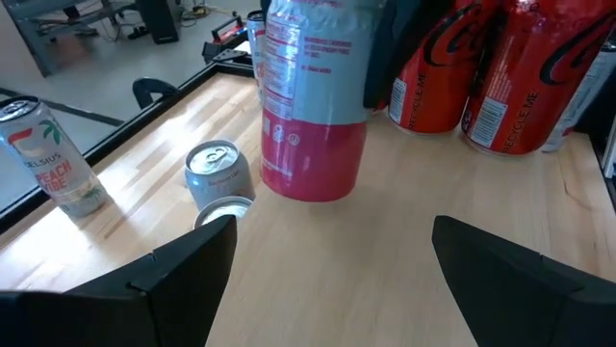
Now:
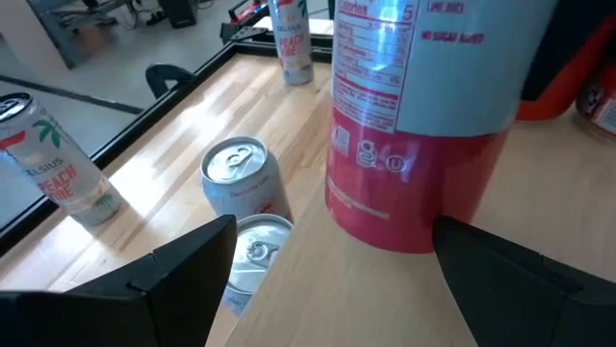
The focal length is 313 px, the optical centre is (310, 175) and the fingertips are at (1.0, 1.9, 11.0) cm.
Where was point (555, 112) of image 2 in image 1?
[440, 128]
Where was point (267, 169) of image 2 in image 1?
[238, 165]
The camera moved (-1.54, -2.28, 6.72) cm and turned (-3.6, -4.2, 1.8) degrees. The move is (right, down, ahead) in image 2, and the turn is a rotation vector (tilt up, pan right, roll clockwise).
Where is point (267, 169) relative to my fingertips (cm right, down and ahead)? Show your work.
Same point in image 1: (238, 165)
Lens distortion: small
Without the rotation = (238, 165) rotated by (3.6, 4.2, -1.8) degrees = (261, 147)
Shift in y = 147 - 169 = -22 px
Pixels from centre = 147 - 175 = -28 px
Depth = (focal length × move down - pixels from centre × move ahead) / shift = (313 × (-2.28) - (-28) × 6.72) / (-22) = (-713.64 - (-188.16)) / (-22) = -525.48 / (-22) = 23.9 cm
Right of the camera = (x - centre x) × depth / focal length = (267 - 310) × 23.9 / 313 = -3.3 cm
Down from the camera = (y - centre y) × depth / focal length = (169 - 175) × 23.9 / 313 = -0.5 cm
From the fingertips = (right, down, depth) - fingertips = (-3.3, -0.5, 23.9) - (1.0, 1.9, 11.0) = (-4.3, -2.4, 12.9) cm
Between the fingers? no
